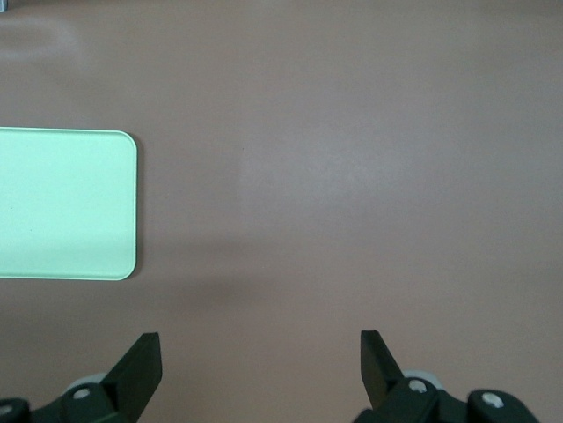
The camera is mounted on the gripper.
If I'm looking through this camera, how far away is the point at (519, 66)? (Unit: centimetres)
It's roughly 60.7 centimetres from the lens.
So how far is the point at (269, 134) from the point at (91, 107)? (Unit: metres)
I'd say 0.321 metres.
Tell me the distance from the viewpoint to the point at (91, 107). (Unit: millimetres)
The camera is 601 millimetres from the point at (91, 107).
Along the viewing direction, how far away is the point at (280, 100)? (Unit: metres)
0.605 metres.
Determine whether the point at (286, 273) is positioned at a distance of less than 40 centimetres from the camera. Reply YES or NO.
NO
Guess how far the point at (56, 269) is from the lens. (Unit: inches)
About 24.1 inches from the camera.
